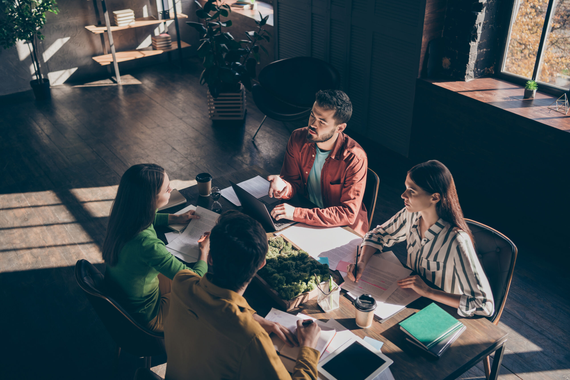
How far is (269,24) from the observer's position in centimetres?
613

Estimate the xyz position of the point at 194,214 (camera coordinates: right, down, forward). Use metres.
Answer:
(-0.50, 0.14, 2.45)

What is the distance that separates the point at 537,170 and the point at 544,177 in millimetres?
75

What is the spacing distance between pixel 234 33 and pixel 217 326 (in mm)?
6213

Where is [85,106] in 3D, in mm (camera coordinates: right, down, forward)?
(-2715, -1134, 6016)

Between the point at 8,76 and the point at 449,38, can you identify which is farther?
the point at 8,76

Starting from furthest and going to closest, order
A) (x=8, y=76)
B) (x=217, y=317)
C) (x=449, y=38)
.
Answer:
(x=8, y=76), (x=449, y=38), (x=217, y=317)

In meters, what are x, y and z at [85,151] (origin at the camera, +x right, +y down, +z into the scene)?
(-2.25, -0.43, 4.98)

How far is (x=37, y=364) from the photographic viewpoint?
2.64 metres

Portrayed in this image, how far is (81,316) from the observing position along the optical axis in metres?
2.98

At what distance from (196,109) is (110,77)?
1977 millimetres

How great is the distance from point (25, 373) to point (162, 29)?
602 cm

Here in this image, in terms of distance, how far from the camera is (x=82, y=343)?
2.77 metres

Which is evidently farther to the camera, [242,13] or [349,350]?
[242,13]

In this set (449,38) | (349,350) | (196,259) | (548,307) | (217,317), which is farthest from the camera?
(449,38)

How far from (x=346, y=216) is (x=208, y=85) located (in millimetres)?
3343

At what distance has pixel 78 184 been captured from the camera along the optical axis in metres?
4.43

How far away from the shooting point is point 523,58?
153 inches

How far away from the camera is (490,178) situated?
12.6 ft

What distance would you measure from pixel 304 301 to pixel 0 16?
6.16 meters

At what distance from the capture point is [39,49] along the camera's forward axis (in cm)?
632

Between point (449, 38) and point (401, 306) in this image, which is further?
point (449, 38)

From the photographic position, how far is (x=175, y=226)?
241cm
